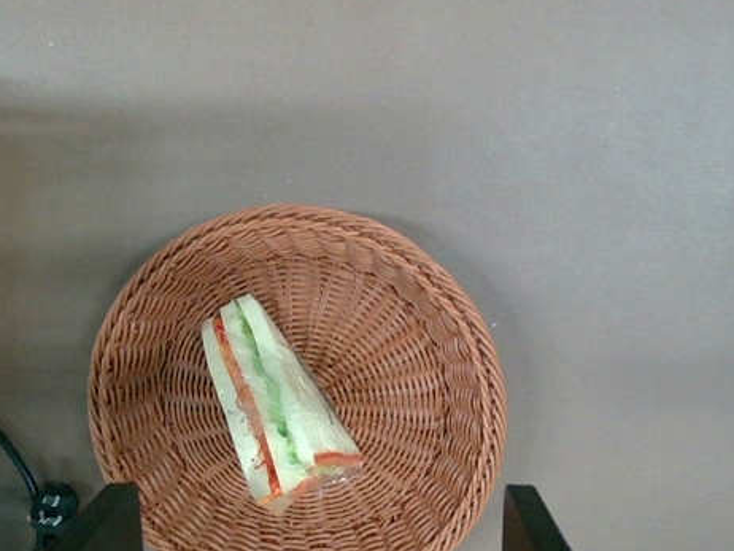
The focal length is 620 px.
In this image, the depth of the surface at (482,385) is roughly 40.7 cm.
From the surface at (56,184) to the surface at (520,80) it is 35.3 cm.
The real-world distance between the surface at (679,124) and the reddish-brown wicker basket @ (409,446) is approximately 30.3 cm.
The estimated depth of the reddish-brown wicker basket @ (409,446) from the camera is 45.9 cm.
The camera sees the surface at (61,378) at a depth of 48.9 cm.
